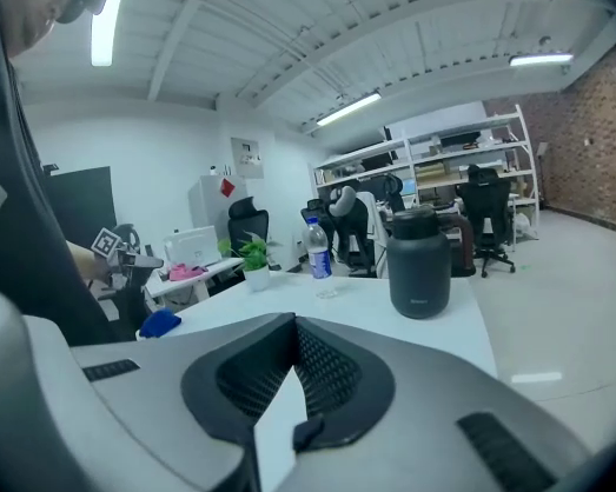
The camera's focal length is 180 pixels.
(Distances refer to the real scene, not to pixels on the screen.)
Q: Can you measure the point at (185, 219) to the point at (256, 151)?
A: 1.44 m
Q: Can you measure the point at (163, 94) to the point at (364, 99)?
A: 2.93 m
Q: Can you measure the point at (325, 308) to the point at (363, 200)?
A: 1.27 m
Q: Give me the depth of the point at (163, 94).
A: 1.42 m
